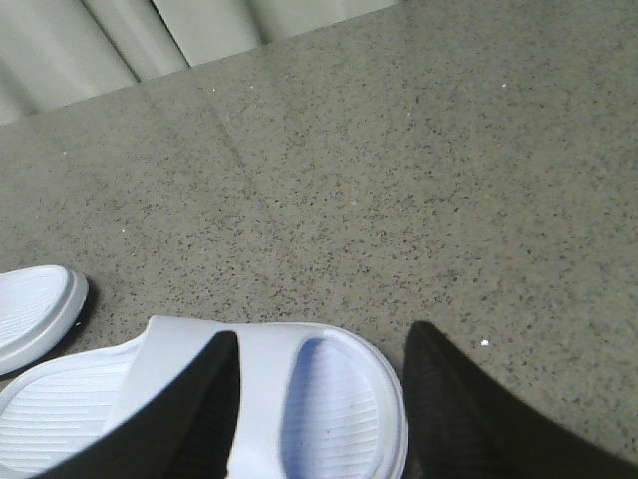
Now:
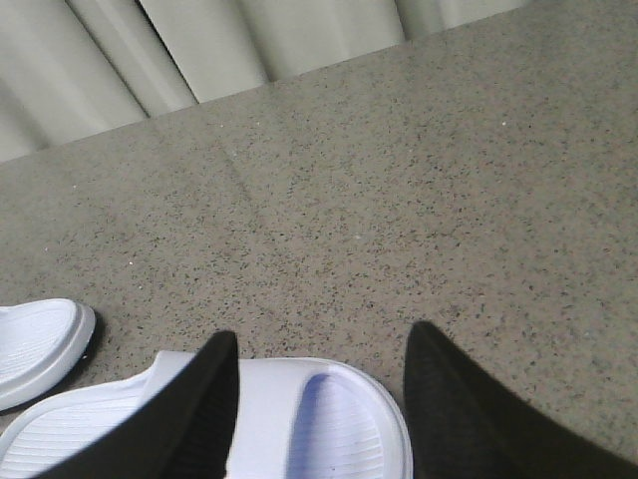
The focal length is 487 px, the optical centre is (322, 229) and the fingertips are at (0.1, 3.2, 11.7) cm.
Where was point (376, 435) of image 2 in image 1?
[371, 398]
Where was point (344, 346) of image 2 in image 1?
[339, 311]
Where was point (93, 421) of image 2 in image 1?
[87, 387]
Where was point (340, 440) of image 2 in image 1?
[335, 403]
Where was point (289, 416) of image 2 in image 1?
[284, 381]
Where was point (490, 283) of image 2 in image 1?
[488, 248]
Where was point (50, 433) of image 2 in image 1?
[44, 399]
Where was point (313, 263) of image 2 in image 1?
[308, 230]
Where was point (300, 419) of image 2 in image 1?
[295, 383]
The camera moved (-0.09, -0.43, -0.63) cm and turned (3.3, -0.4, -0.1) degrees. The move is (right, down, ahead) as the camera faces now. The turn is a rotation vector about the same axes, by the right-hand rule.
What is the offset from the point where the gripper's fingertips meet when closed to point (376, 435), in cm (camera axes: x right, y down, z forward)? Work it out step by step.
Same point in image 1: (371, 398)
Lens distortion: small
Corrected for the turn = (371, 398) rotated by (-3.3, 0.4, 0.1) degrees = (375, 430)
Shift in y = 430 - 435 = -5 px, too small to triangulate
Estimated depth: about 22.2 cm
Right of the camera = (x - centre x) * depth / focal length = (376 - 322) * 22.2 / 487 = 2.5 cm
Down from the camera = (y - centre y) * depth / focal length = (435 - 229) * 22.2 / 487 = 9.4 cm
Offset = (right, down, depth) - fingertips = (2.5, 9.4, 22.2) - (0.1, 3.2, 11.7) = (2.4, 6.2, 10.5) cm
Between the fingers? no
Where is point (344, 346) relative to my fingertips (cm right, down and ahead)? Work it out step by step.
Same point in image 1: (339, 311)
Lens distortion: small
Corrected for the turn = (339, 311) rotated by (-3.3, 0.4, 0.1) degrees = (342, 340)
Shift in y = 340 - 346 = -6 px, too small to triangulate
Estimated depth: about 28.6 cm
Right of the camera = (x - centre x) * depth / focal length = (344 - 322) * 28.6 / 487 = 1.3 cm
Down from the camera = (y - centre y) * depth / focal length = (346 - 229) * 28.6 / 487 = 6.9 cm
Offset = (right, down, depth) - fingertips = (1.3, 6.9, 28.6) - (0.1, 3.2, 11.7) = (1.2, 3.7, 16.9) cm
Between the fingers? no
